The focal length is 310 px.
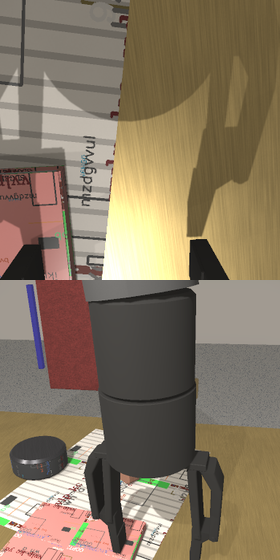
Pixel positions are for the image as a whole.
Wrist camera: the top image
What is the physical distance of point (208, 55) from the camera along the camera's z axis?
0.491 feet

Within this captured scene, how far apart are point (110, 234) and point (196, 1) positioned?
123 millimetres

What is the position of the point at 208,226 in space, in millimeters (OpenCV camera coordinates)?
(37, 47, 165)

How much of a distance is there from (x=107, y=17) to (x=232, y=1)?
5.8 cm

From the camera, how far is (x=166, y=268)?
0.168 meters

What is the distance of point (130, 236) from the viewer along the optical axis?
0.535ft

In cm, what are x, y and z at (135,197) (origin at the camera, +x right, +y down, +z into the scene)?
(-0.2, 3.0, 15.9)

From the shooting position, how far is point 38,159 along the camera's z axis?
15.2cm

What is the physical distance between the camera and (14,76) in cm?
14.5

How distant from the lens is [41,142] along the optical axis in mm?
151

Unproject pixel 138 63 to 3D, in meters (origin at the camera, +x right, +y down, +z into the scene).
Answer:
(-0.001, -0.036, 0.148)

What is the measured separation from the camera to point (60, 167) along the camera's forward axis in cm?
14.9

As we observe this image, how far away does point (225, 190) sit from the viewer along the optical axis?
0.162 m

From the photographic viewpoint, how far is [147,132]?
15.4cm
